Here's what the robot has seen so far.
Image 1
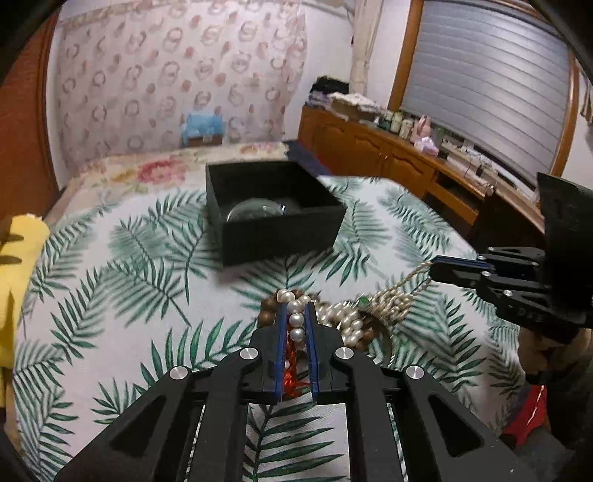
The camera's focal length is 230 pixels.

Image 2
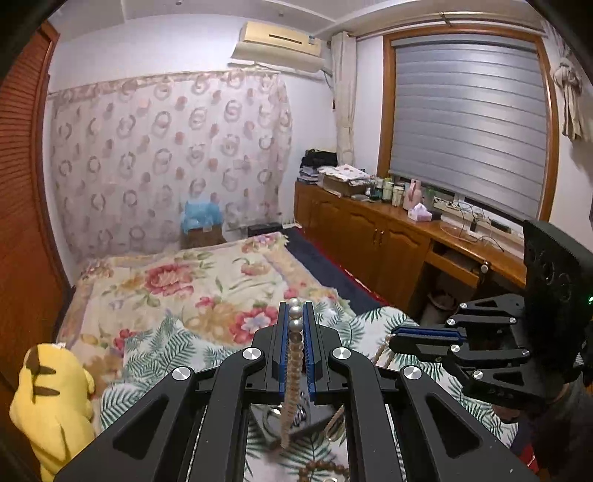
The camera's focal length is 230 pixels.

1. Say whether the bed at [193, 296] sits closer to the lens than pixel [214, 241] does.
yes
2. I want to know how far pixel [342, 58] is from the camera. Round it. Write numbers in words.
sixty-two inches
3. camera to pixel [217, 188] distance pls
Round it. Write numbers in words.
seventy-six inches
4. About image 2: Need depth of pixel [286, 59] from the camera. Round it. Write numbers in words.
sixty-one inches
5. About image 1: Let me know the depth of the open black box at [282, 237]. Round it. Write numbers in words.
eight inches
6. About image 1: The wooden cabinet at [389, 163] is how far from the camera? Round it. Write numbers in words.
fifty-three inches
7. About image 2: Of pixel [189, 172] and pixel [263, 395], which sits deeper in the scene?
pixel [189, 172]
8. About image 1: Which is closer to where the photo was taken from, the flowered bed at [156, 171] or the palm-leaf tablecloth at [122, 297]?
the palm-leaf tablecloth
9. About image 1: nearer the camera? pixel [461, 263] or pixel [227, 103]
pixel [461, 263]
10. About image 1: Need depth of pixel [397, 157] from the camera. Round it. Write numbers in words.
fifty inches
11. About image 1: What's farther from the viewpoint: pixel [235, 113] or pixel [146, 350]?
pixel [235, 113]
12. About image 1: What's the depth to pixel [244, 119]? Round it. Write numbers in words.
seventy-one inches
